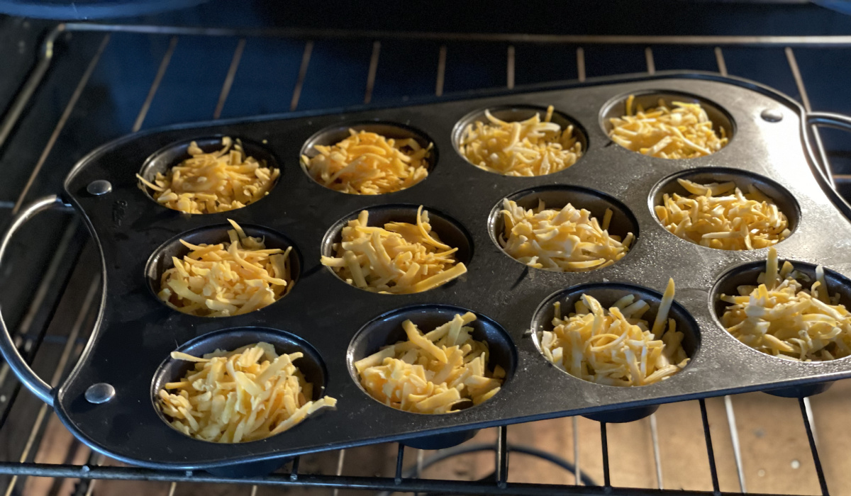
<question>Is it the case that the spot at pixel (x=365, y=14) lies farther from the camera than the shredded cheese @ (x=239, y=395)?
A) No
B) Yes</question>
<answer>B)</answer>
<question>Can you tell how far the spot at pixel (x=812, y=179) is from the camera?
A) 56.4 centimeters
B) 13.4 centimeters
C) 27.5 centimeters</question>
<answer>A)</answer>
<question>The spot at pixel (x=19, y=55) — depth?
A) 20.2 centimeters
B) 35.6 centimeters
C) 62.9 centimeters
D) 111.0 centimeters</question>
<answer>C)</answer>
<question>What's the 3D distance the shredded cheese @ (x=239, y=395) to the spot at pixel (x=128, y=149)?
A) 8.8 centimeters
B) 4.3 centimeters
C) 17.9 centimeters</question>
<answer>C)</answer>
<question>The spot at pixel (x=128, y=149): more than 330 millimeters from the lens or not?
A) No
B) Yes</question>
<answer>B)</answer>
